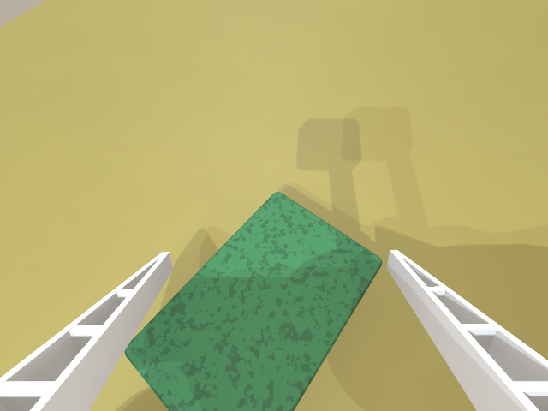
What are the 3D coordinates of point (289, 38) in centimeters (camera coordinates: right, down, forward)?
(1.7, -18.2, 27.4)

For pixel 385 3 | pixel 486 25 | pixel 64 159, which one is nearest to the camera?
pixel 64 159

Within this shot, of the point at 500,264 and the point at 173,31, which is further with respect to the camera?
the point at 173,31

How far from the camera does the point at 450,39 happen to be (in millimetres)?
266

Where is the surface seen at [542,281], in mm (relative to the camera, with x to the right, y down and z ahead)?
(145, 41, 136)

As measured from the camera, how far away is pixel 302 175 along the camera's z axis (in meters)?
0.177

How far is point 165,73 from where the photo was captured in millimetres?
244

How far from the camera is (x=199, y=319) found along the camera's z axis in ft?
0.347

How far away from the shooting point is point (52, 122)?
210 millimetres

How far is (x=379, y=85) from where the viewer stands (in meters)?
0.228

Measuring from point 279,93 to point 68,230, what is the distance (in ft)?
0.618

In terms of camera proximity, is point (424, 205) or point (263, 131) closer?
point (424, 205)

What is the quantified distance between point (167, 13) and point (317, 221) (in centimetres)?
34.1

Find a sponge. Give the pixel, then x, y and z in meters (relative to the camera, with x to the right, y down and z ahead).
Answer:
(256, 315), at (-0.007, 0.047, 0.106)

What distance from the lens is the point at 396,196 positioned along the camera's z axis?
0.166 m

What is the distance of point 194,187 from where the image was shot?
0.173 meters

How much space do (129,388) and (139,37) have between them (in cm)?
32.9

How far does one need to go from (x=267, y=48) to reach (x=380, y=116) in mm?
143
